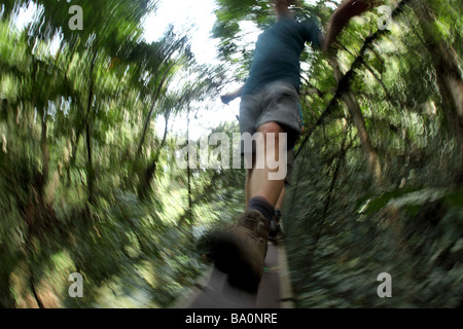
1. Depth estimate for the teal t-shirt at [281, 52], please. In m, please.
Roughly 2.03 metres.
